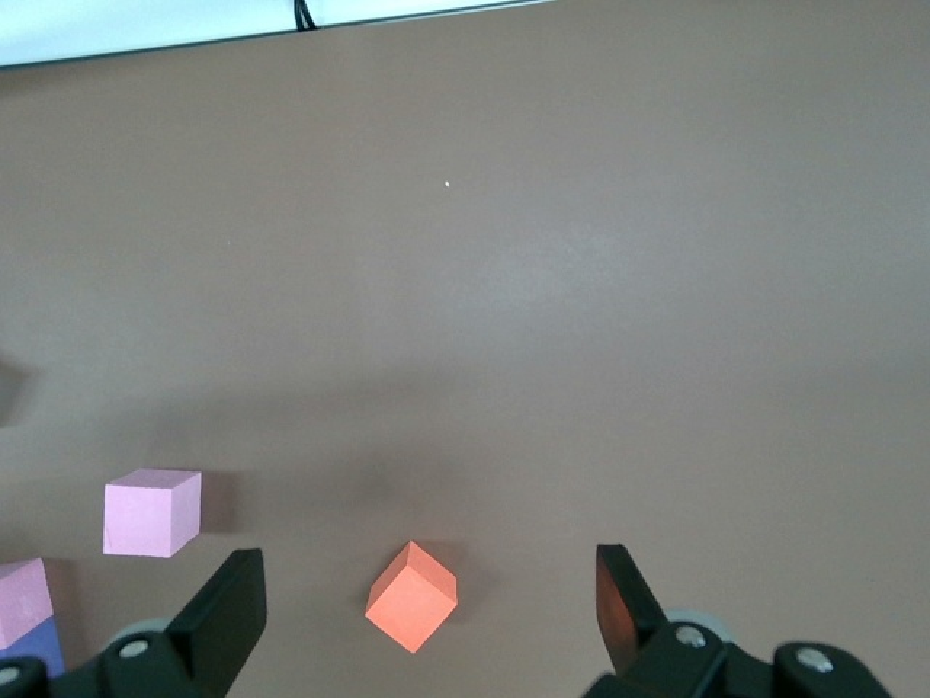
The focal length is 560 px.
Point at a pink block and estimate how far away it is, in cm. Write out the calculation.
Position in the image: (23, 585)
Opposite edges: (26, 562), (26, 633)
Span in pixels = 633 - 562 = 71 px
Real span: about 6.4 cm
Depth = focal length * real span / span in pixels = 560 * 6.4 / 71 = 50.5 cm
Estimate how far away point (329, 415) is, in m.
0.555
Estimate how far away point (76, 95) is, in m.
0.537
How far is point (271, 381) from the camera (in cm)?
55.2
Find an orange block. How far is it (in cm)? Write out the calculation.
Position in the image: (414, 596)
Opposite edges: (383, 631), (441, 564)
Span in pixels = sqrt((441 - 383)^2 + (631 - 564)^2) = 89 px
Real span: about 7.9 cm
Depth = focal length * real span / span in pixels = 560 * 7.9 / 89 = 49.7 cm
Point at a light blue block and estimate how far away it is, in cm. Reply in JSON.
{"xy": [39, 643], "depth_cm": 54.4}
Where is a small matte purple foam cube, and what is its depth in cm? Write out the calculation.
Position in the image: (150, 505)
Opposite edges: (150, 555), (154, 469)
Span in pixels = sqrt((154 - 150)^2 + (555 - 469)^2) = 86 px
Real span: about 7.9 cm
Depth = focal length * real span / span in pixels = 560 * 7.9 / 86 = 51.4 cm
